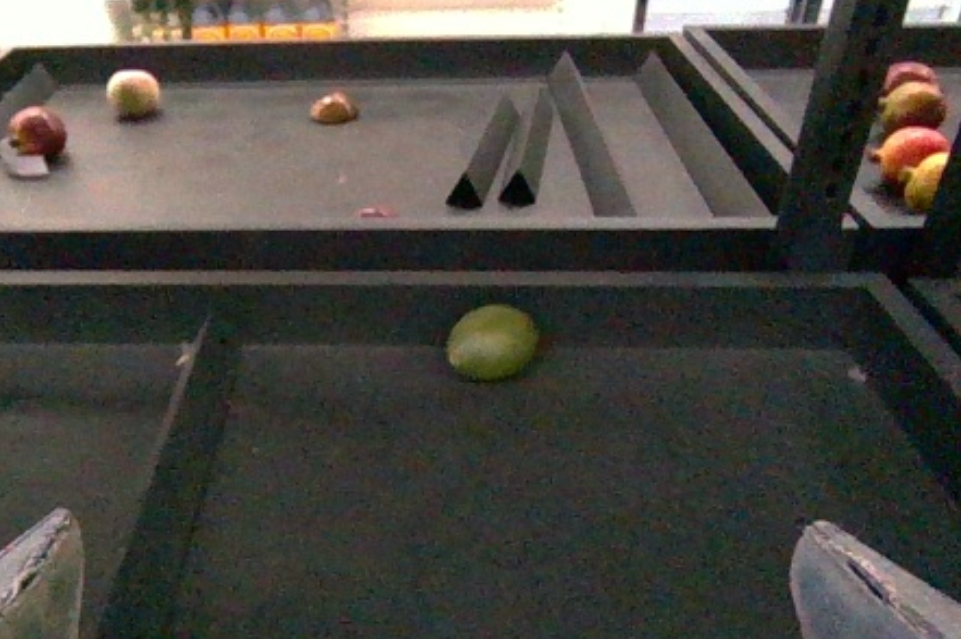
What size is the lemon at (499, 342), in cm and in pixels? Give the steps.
True span ≈ 8.2 cm
Edges: (448, 342), (538, 342)
Span in the image = 538 - 448 = 90 px
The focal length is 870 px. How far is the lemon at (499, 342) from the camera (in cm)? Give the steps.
Distance = focal length × true span / span in the image = 870 × 8.2 / 90 = 79.3 cm
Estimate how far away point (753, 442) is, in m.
0.723
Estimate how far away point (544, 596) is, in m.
0.594
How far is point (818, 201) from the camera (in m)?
0.824
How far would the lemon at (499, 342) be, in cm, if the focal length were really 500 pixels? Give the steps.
Distance = focal length × true span / span in the image = 500 × 8.2 / 90 = 45.6 cm
